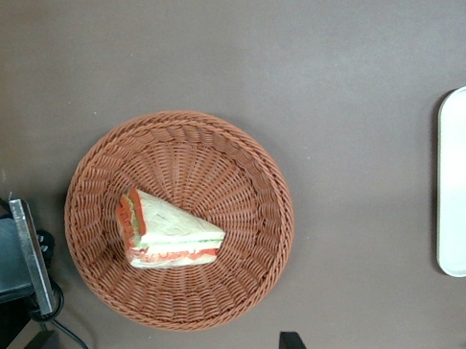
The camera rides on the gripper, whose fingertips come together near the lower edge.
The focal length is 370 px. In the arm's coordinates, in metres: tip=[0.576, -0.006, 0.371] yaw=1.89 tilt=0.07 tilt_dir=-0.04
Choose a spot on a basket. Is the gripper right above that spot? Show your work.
Basket: at (190, 159)
Going straight down, the gripper lands at: (196, 196)
Offset right in the image ≈ -0.008 m
Offset up in the image ≈ 0.050 m
Image right, in the arm's axes = (cos(yaw), sin(yaw)) = (cos(1.89), sin(1.89)) = (-0.314, 0.949)
Image up, in the arm's axes = (-sin(yaw), cos(yaw)) = (-0.949, -0.314)
Move = offset right · image right + offset up · image up = -0.008 · (-0.314, 0.949) + 0.050 · (-0.949, -0.314) = (-0.045, -0.023) m
Target = tip + move = (0.576, -0.006) + (-0.045, -0.023) = (0.531, -0.029) m
Length of the move = √((-0.045)² + (-0.023)²) = 0.051 m
Lined up (within 0.02 m)? 0.051 ≥ 0.02, so no
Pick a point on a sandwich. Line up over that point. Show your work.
Sandwich: at (164, 237)
Going straight down, the gripper lands at: (196, 196)
Offset right in the image ≈ -0.033 m
Offset up in the image ≈ -0.028 m
Image right, in the arm's axes = (cos(yaw), sin(yaw)) = (cos(1.89), sin(1.89)) = (-0.314, 0.949)
Image up, in the arm's axes = (-sin(yaw), cos(yaw)) = (-0.949, -0.314)
Move = offset right · image right + offset up · image up = -0.033 · (-0.314, 0.949) + (-0.028) · (-0.949, -0.314) = (0.037, -0.023) m
Target = tip + move = (0.576, -0.006) + (0.037, -0.023) = (0.613, -0.029) m
Length of the move = √(0.037² + (-0.023)²) = 0.044 m
Already lined up (within 0.02 m)? 0.044 ≥ 0.02, so no
